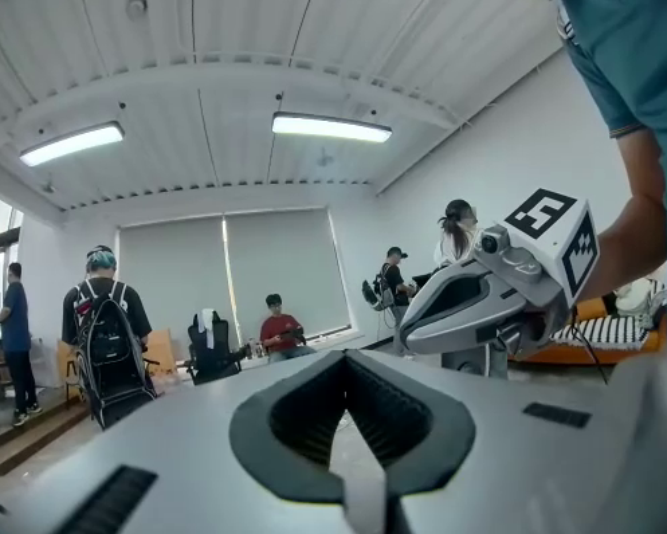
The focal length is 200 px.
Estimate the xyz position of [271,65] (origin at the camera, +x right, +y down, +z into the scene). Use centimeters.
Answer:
(-47.9, -149.9, 105.6)

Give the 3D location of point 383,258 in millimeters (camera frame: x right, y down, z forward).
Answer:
(871, -146, 3487)

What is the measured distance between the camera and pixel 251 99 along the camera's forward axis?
134.5cm

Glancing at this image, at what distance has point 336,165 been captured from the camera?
8.986 feet

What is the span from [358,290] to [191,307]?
2.54 m

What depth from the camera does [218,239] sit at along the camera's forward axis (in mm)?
2755

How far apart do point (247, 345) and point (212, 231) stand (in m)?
1.72

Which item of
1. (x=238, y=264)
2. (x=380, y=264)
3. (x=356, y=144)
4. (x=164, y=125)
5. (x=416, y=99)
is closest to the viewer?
(x=164, y=125)

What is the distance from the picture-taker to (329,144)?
7.291ft

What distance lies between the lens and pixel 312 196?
10.355 feet

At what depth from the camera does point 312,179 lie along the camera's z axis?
3010 mm

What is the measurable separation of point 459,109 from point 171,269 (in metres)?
4.30

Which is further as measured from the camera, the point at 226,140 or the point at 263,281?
the point at 263,281

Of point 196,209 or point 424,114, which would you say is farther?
point 196,209

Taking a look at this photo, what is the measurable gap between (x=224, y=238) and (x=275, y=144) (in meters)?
1.57

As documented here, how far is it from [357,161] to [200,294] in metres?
2.99

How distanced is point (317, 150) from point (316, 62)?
1213 mm

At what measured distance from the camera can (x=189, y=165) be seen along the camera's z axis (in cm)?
197.1

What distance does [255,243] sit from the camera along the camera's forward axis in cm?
293.3

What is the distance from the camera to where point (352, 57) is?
1100mm

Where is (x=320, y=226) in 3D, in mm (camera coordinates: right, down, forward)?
(-223, -674, 3282)

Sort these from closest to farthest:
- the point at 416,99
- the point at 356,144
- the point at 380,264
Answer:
the point at 416,99 < the point at 356,144 < the point at 380,264

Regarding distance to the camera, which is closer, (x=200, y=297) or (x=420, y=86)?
(x=420, y=86)
